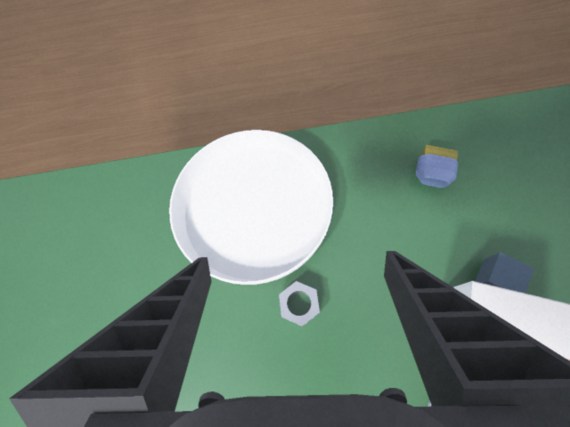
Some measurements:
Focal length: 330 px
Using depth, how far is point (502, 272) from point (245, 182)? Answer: approximately 0.191 m
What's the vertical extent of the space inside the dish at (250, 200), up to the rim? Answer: approximately 0.018 m
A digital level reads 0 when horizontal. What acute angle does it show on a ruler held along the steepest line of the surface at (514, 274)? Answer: approximately 0 degrees
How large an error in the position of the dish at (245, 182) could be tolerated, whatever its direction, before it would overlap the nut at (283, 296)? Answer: approximately 0.007 m
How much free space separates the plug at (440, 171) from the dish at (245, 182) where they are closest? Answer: approximately 0.068 m
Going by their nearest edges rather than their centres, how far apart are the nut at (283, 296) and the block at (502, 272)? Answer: approximately 0.109 m
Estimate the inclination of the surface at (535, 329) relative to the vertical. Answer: approximately 90 degrees
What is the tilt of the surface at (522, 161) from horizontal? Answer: approximately 0 degrees
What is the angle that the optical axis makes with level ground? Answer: approximately 70 degrees
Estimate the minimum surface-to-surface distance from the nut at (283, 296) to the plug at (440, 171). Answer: approximately 0.116 m
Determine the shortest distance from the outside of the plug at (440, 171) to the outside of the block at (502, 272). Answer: approximately 0.058 m
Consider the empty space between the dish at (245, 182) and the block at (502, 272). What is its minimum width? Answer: approximately 0.107 m
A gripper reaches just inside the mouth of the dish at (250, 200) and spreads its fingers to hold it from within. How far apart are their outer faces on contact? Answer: approximately 0.119 m
